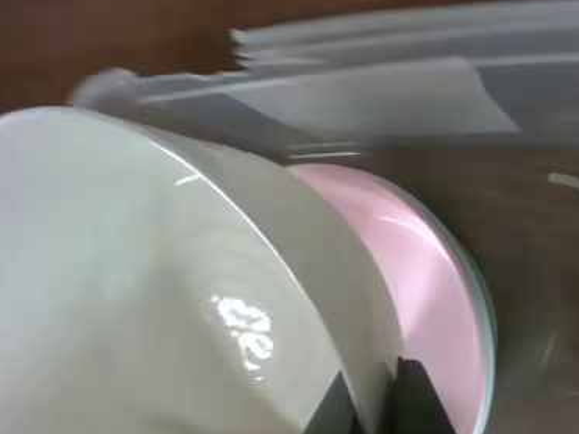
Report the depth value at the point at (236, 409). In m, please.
Roughly 0.150 m.
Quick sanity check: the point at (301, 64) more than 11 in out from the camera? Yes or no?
No.
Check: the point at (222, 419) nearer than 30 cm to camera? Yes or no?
Yes.
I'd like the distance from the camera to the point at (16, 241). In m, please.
Roughly 0.141 m.
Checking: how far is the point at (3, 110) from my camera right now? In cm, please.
Roughly 42.2 cm.
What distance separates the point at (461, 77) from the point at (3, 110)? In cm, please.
Roughly 40.3 cm.
